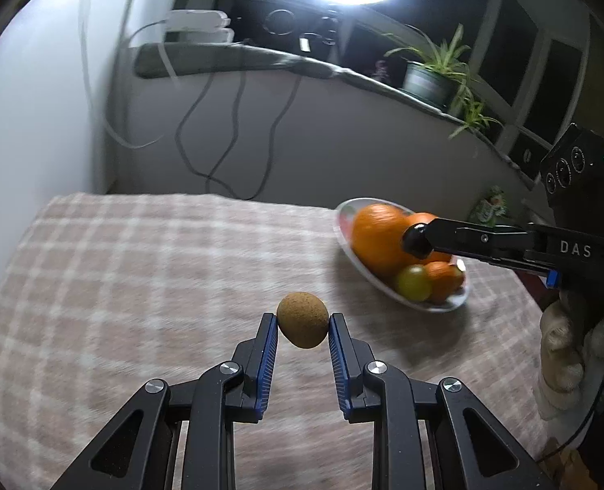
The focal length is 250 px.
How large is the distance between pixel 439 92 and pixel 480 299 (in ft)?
1.92

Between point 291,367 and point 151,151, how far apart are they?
0.53 meters

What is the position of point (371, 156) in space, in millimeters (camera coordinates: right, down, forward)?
(177, -229, 601)

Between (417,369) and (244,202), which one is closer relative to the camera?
(417,369)

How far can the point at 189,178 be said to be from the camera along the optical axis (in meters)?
0.52

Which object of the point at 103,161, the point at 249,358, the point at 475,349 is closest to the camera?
the point at 249,358

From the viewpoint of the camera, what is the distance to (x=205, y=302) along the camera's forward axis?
184 mm

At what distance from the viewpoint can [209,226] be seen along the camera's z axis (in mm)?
249

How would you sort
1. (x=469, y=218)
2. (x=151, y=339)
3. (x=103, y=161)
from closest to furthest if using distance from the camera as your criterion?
(x=151, y=339), (x=103, y=161), (x=469, y=218)

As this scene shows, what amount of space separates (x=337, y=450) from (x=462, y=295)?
202 millimetres

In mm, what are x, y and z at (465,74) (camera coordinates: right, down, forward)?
(429, -460, 438)

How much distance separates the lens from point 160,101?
0.39 metres

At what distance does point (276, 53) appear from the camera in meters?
0.39

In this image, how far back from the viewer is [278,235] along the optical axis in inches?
10.59

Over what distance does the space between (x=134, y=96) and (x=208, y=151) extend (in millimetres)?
221

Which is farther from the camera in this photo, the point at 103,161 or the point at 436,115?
the point at 436,115

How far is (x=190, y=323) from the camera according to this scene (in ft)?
0.55

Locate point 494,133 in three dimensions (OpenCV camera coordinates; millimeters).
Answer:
(1579, -949, 1453)

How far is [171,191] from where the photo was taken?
526 millimetres

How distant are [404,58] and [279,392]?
0.87 m

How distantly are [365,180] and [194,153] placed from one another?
436mm

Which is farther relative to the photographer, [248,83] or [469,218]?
[469,218]

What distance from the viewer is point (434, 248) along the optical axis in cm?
14.5
